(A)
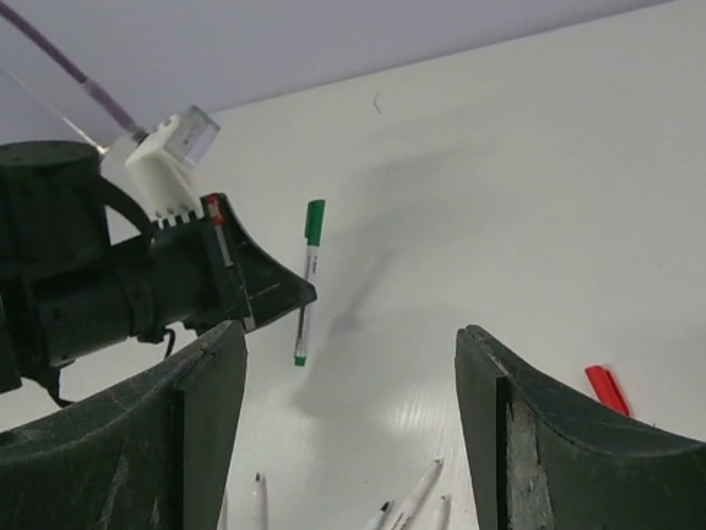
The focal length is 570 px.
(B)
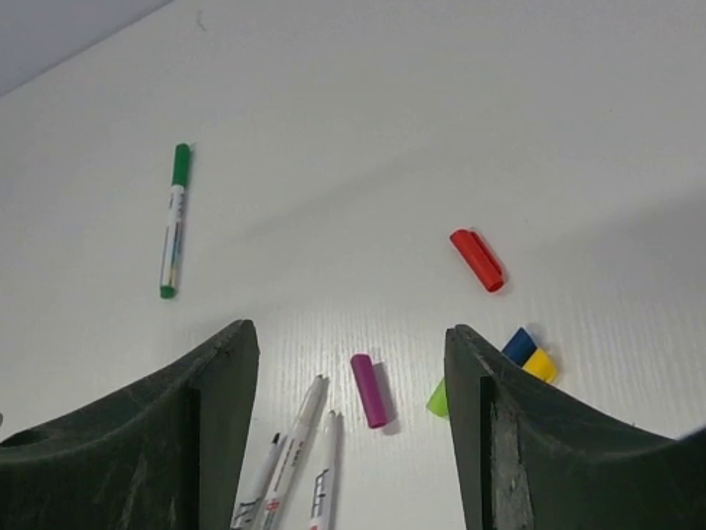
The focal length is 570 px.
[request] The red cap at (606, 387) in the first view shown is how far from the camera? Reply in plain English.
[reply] The red cap at (606, 387) in the first view shown lies at roughly 347 millimeters from the camera.
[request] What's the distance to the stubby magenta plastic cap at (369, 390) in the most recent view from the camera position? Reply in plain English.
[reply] Relative to the camera, the stubby magenta plastic cap at (369, 390) in the most recent view sits at a depth of 318 millimeters.
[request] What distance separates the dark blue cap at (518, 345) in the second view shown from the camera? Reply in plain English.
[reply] The dark blue cap at (518, 345) in the second view shown has a depth from the camera of 288 millimeters.
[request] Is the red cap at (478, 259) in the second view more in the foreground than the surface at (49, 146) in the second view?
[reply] yes
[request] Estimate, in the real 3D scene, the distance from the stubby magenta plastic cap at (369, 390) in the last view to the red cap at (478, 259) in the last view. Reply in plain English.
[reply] A straight line from the stubby magenta plastic cap at (369, 390) in the last view to the red cap at (478, 259) in the last view would be 95 millimeters long.
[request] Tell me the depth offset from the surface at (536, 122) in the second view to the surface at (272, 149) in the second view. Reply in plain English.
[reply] The difference in camera distance, the surface at (272, 149) in the second view minus the surface at (536, 122) in the second view, is 107 millimeters.
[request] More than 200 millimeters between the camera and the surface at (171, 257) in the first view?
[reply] yes
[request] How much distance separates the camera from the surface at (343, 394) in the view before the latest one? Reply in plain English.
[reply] The camera sees the surface at (343, 394) in the view before the latest one at a depth of 443 millimeters.
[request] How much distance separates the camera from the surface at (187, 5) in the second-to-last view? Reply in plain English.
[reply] The surface at (187, 5) in the second-to-last view sits 657 millimeters from the camera.
